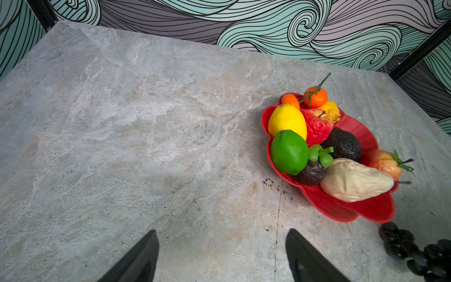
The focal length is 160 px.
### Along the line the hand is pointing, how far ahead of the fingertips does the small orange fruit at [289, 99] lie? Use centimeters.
24.6 cm

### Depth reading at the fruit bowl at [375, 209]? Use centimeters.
24.5 cm

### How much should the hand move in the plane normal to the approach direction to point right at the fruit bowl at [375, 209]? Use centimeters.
right: 24.0 cm and down: 10.5 cm

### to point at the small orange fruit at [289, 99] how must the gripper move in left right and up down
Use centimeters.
right: 13.3 cm and up: 2.5 cm

